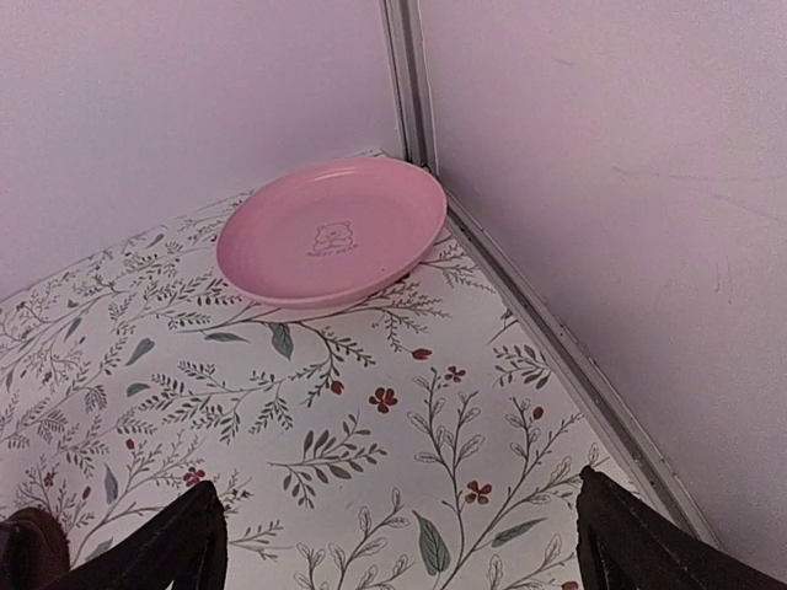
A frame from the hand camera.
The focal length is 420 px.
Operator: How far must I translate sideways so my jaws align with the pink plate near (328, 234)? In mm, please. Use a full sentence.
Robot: In the left-right direction, the pink plate near (328, 234) is displaced from the claw by 57 mm left.
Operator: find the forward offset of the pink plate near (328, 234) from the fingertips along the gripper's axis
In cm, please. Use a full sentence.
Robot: The along-axis distance from the fingertips to the pink plate near (328, 234) works out to 28.3 cm.
